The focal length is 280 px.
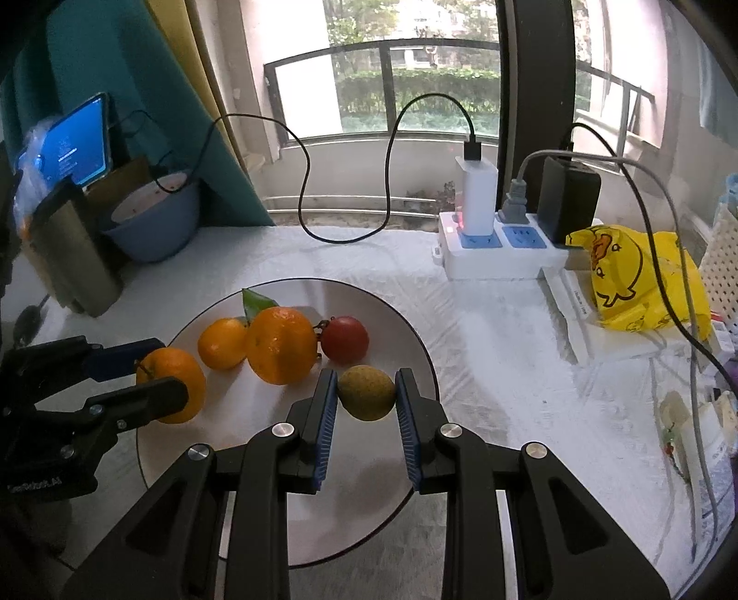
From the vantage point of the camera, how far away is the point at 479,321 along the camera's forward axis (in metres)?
0.188

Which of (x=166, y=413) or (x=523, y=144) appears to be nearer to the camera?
(x=166, y=413)

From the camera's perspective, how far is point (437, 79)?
4.061 feet

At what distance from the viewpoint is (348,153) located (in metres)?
1.608

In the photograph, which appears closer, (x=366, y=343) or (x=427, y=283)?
(x=366, y=343)

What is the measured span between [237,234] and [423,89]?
62.91 inches

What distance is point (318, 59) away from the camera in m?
1.244

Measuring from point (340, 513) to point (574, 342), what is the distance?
6.56 inches

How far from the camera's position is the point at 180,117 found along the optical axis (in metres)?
0.210

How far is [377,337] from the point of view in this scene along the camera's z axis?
16.4 centimetres

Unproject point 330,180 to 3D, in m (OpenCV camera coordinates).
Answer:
(-0.226, -0.806, 1.769)

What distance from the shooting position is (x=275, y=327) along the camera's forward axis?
0.145m

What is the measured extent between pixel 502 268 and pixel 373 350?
4.98 inches

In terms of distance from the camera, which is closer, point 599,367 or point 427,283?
point 599,367

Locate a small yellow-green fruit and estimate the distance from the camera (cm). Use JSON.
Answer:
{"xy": [366, 391], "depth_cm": 11.1}

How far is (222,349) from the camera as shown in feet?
0.528

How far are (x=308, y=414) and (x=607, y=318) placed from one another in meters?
0.182

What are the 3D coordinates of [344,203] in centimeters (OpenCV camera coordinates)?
(-13.7, -65.5, 182.3)
